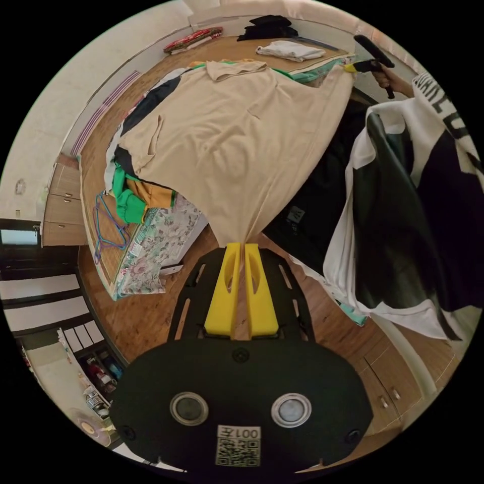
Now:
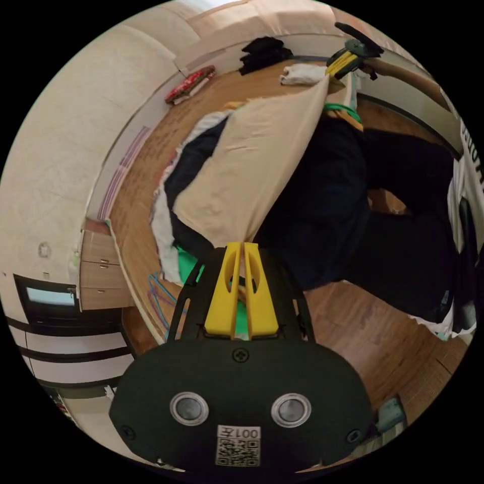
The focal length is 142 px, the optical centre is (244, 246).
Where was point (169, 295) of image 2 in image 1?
[106, 207]
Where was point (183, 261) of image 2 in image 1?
[115, 173]
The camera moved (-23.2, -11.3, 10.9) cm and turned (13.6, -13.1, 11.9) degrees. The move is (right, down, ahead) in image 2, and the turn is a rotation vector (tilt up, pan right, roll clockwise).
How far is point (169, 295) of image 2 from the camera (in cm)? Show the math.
Match in image 1: (106, 207)
Lens distortion: too large to triangulate
Estimated depth ~ 44.0 cm
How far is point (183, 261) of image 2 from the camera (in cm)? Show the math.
Match in image 1: (115, 173)
Lens distortion: too large to triangulate
Estimated depth ~ 36.5 cm
